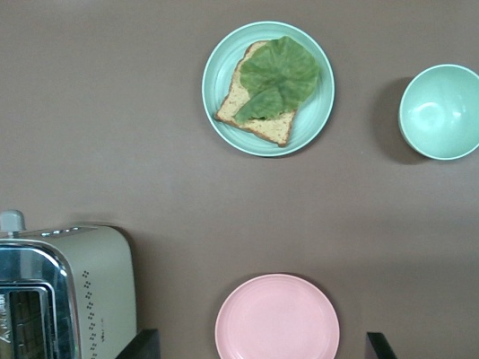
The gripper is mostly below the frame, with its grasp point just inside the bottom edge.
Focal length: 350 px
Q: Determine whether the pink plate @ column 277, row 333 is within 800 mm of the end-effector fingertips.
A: Yes.
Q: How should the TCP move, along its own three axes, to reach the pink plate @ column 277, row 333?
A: 3 mm left / 161 mm down / 395 mm forward.
